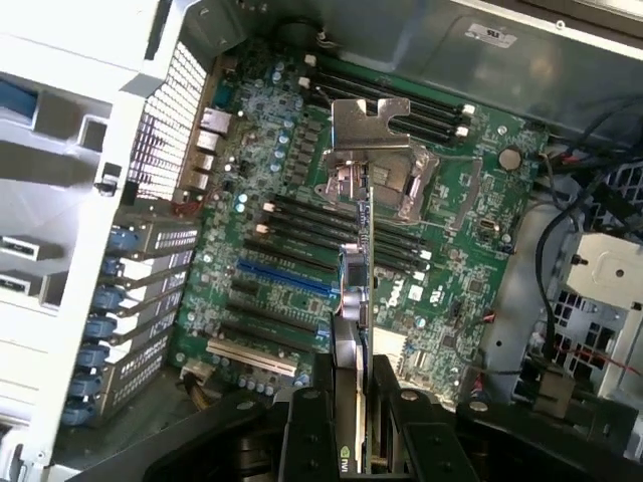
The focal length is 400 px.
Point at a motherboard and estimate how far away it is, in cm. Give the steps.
Location: (262, 295)
Endpoints: (207, 199), (499, 284)
Apparent size = sqrt((499 - 207)^2 + (284 - 199)^2) = 304 px
Physical size: about 28.6 cm
Distance from the camera = focal length * physical size / apparent size = 400 * 28.6 / 304 = 37.6 cm
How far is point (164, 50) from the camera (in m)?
0.230
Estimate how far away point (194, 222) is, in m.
0.351
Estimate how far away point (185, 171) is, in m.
0.338
